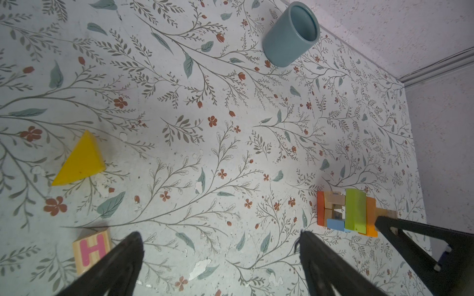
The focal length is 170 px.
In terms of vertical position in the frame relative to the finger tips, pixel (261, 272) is further down.
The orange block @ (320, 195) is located 30.3 cm from the end effector's fingertips.
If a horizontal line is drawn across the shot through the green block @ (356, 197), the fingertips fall below it.
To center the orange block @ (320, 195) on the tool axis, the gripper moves 19.4 cm right and 14.0 cm down.
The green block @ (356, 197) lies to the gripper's right.
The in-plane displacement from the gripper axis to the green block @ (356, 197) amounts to 21.4 cm right and 9.8 cm down.
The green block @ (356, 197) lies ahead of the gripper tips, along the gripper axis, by 13.7 cm.
